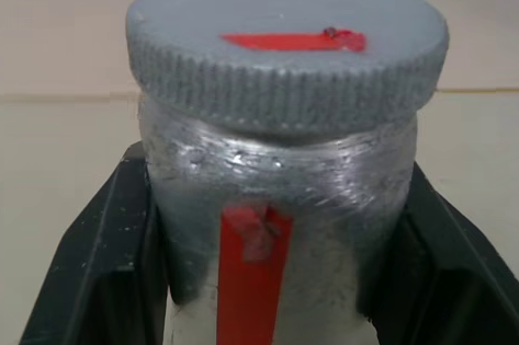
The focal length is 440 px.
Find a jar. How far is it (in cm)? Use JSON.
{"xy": [288, 228], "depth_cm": 5.8}
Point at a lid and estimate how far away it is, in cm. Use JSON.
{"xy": [288, 55], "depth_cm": 5.3}
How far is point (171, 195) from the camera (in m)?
0.063
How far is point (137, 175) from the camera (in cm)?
7.4
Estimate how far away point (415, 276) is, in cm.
6.2
